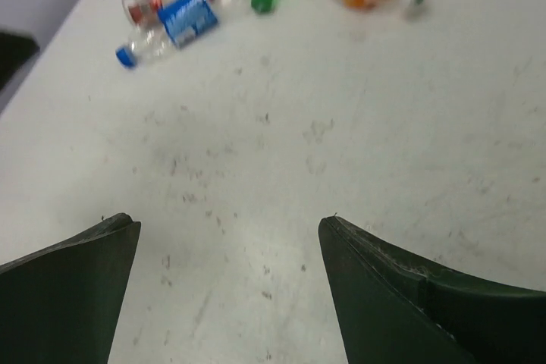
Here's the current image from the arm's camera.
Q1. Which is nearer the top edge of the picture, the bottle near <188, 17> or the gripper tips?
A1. the bottle near <188, 17>

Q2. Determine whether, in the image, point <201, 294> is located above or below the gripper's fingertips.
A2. below

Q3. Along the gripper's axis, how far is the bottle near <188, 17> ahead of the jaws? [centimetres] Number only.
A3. 41.5

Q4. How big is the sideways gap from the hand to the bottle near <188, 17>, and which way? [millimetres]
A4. 64 to the left

